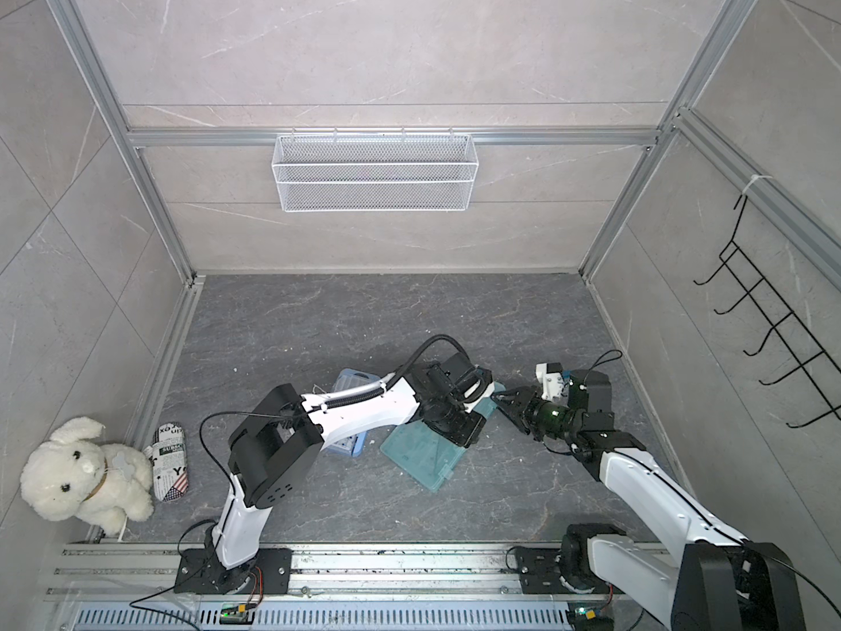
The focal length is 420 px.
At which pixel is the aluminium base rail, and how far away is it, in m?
(81, 569), 0.765 m
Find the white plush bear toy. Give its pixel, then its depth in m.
(71, 474), 0.692 m
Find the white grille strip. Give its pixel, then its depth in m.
(93, 616), 0.713 m
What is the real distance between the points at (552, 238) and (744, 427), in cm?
61.1
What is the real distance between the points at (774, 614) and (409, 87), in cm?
93.2
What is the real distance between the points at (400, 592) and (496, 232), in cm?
88.1
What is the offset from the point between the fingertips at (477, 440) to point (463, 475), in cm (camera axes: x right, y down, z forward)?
-1.8, 8.5, 4.1
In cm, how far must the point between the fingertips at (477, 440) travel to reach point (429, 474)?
11.6
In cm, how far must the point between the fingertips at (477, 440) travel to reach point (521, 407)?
12.5
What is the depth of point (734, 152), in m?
0.763
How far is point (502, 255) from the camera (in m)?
1.230
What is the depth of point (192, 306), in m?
1.183
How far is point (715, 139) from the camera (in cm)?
79.3
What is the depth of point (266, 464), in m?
0.497
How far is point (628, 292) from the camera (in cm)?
111.5
